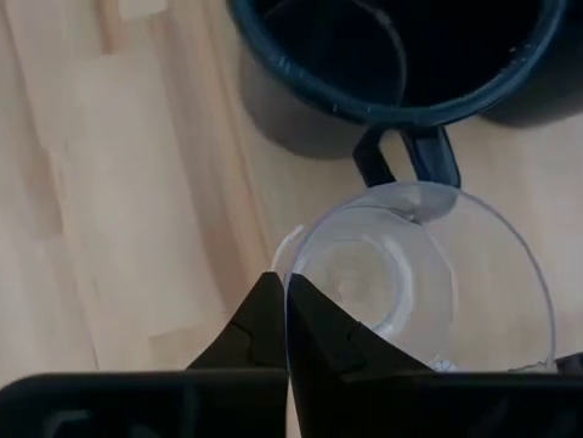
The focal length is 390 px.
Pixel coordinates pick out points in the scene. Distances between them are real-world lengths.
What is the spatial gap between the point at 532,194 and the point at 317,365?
1.239 feet

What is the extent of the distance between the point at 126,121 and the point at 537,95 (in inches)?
11.30

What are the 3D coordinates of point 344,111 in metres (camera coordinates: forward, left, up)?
(0.113, -0.014, 0.030)

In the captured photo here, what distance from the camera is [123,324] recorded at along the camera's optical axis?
318mm

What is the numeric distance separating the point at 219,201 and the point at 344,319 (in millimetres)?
268

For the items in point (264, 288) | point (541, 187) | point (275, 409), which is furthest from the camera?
point (541, 187)

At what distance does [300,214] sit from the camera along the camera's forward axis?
34.5cm

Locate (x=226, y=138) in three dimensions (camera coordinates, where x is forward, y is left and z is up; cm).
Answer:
(33.7, 5.7, 7.0)

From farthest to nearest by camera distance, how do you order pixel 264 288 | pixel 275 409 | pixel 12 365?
pixel 12 365 > pixel 264 288 > pixel 275 409

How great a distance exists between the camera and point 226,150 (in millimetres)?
337

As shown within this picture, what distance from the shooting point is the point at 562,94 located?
174mm

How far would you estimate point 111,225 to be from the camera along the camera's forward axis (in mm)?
319

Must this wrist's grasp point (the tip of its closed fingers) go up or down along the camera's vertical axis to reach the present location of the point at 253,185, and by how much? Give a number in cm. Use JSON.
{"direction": "up", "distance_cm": 4.8}

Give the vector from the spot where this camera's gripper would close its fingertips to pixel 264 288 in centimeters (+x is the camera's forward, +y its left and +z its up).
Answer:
(-1.6, 0.6, 0.3)

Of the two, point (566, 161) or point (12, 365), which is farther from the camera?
point (566, 161)

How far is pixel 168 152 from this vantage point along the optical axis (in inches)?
12.95

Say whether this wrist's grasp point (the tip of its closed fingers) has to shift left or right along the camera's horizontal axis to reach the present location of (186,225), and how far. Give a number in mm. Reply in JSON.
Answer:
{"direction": "left", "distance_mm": 90}

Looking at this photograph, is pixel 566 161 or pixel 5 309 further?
pixel 566 161

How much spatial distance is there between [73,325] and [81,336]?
0.012m

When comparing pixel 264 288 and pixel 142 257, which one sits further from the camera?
pixel 142 257

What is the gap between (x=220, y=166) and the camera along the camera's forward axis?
33.5cm

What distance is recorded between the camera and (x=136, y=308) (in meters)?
0.320

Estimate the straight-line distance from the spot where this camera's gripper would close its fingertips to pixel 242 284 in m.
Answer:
0.232

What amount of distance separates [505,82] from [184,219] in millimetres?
265

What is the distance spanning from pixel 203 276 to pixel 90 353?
114 mm

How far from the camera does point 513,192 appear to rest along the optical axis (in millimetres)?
377

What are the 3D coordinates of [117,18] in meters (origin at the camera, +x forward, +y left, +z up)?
(0.326, 0.151, 0.173)
